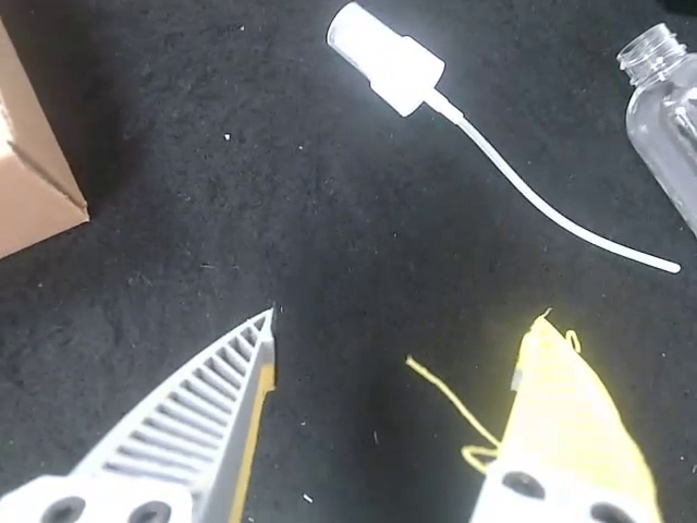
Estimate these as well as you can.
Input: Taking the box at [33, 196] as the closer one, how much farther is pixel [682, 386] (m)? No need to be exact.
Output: Pixel [682, 386] sits 0.03 m further back.
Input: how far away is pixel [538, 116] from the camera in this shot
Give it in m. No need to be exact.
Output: It's roughly 0.20 m from the lens.
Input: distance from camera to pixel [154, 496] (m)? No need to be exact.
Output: Maybe 0.07 m.
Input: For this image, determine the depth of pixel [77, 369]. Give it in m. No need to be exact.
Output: I'd estimate 0.16 m.
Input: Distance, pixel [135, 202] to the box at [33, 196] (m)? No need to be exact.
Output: Around 0.04 m, point to point.
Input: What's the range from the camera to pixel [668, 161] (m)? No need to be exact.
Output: Its depth is about 0.18 m.
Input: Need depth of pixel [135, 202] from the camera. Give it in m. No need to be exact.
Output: Roughly 0.18 m.
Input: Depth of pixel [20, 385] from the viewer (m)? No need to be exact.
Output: The depth is 0.16 m.
